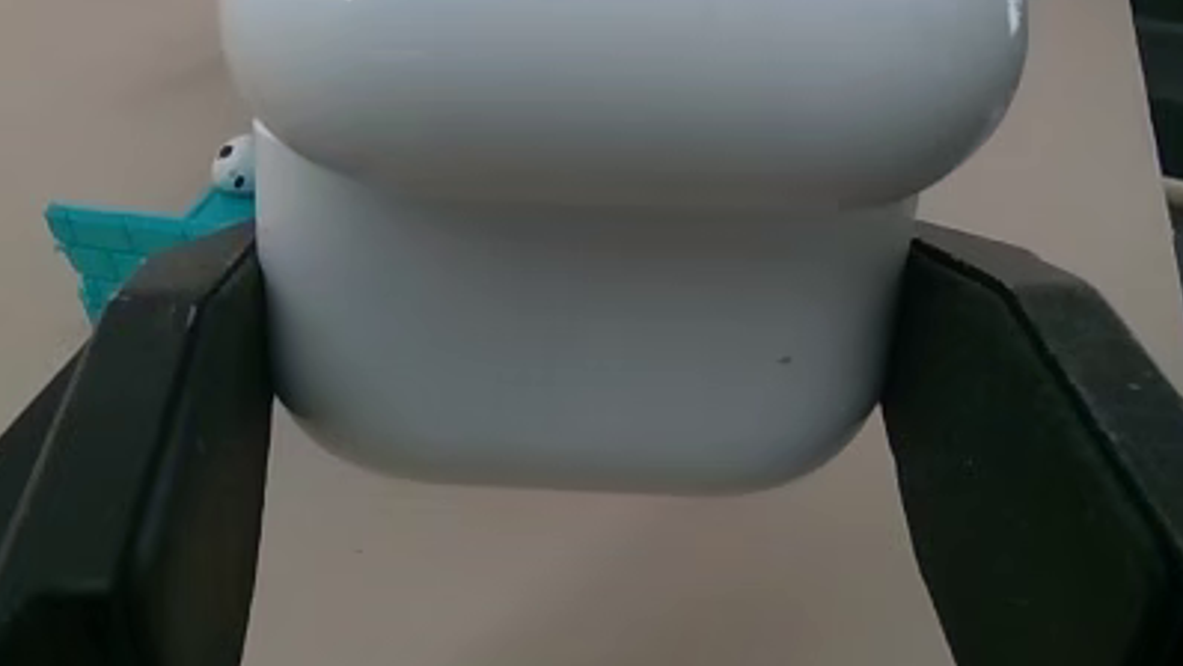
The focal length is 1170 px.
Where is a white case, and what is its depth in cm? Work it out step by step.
Position in the image: (613, 206)
Endpoints: (260, 161), (916, 195)
Apparent span = √((916 - 260)² + (195 - 161)²) = 657 px
Physical span ≈ 4.6 cm
Distance from the camera = focal length · physical span / apparent span = 1170 · 4.6 / 657 = 8.2 cm
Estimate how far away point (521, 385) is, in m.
0.089
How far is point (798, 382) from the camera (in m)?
0.087
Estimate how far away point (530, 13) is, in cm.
6.9
